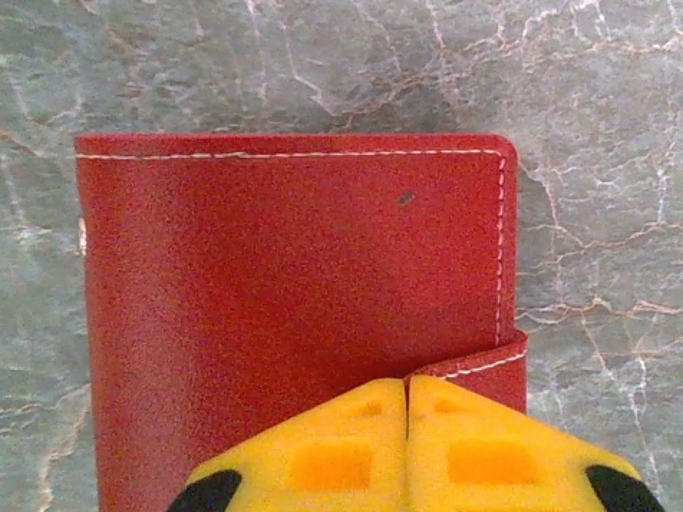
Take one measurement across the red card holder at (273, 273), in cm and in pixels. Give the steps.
Actual size: about 7.5 cm
Edge pixels: (89, 339), (512, 316)
Size in the image = sqrt((512 - 89)^2 + (339 - 316)^2) = 424 px
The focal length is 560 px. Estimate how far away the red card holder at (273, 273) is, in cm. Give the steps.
Depth = focal length * actual size / size in the image = 560 * 7.5 / 424 = 9.9 cm
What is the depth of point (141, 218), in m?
0.086
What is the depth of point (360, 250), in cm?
9.7
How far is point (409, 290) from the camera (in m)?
0.101
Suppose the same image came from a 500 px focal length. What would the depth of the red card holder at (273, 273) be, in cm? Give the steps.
Depth = focal length * actual size / size in the image = 500 * 7.5 / 424 = 8.8 cm
